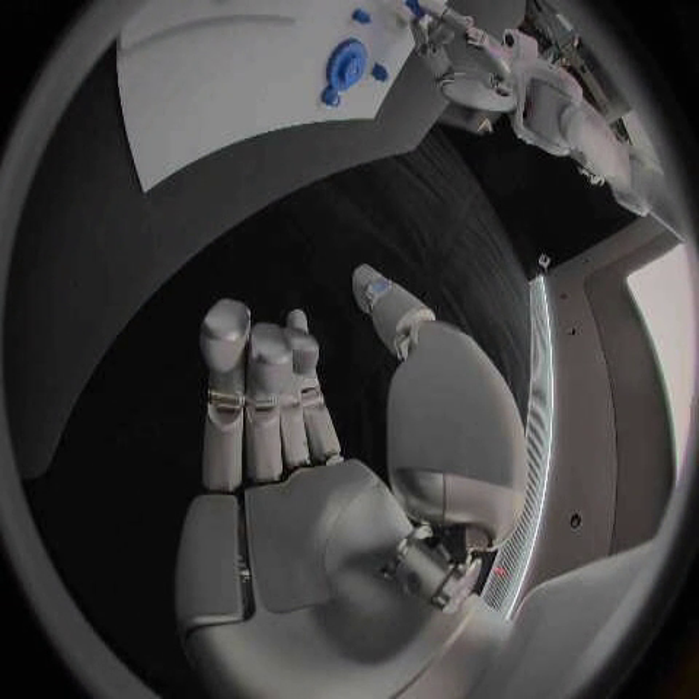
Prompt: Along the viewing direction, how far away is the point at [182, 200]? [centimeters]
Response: ~15.0cm

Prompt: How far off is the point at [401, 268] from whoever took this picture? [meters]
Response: ~0.837m

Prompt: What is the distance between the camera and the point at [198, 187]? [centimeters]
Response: ~15.7cm

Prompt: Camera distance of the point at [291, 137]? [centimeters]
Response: ~21.1cm

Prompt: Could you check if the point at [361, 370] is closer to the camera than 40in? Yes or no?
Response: yes

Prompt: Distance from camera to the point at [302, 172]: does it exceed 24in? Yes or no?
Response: no

